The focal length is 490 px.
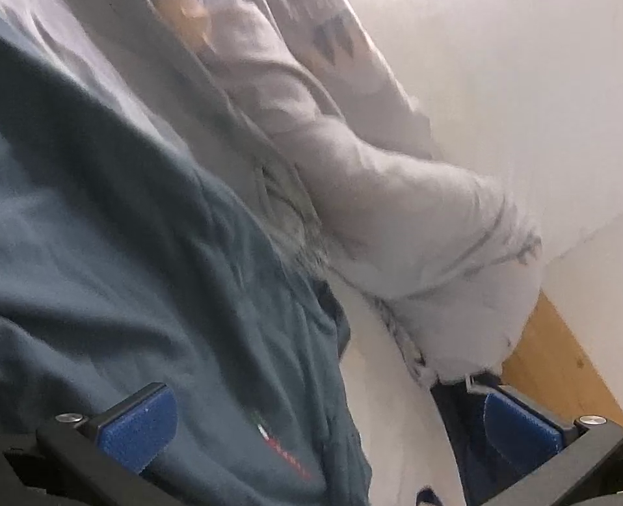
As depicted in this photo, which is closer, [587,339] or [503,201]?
[503,201]

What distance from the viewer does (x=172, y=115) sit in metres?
0.536

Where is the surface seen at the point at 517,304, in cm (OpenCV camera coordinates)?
(44.9, 11.0, 99.1)

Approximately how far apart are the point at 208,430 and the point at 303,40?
67.6 cm

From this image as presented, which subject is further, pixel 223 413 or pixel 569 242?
pixel 569 242

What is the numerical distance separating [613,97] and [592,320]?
2.377ft

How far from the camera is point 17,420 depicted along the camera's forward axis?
0.566 ft

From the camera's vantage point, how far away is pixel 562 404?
1171 millimetres

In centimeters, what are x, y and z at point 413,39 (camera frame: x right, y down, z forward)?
(26.9, -58.0, 120.8)

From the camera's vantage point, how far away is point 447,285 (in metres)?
0.995

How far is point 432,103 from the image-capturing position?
1.302 meters

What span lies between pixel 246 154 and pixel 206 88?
100 mm

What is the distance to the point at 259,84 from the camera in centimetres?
60.1

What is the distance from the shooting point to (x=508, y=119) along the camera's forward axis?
4.366 feet

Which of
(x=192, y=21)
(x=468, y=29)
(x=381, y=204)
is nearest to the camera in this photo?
(x=192, y=21)

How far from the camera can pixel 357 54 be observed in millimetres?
825
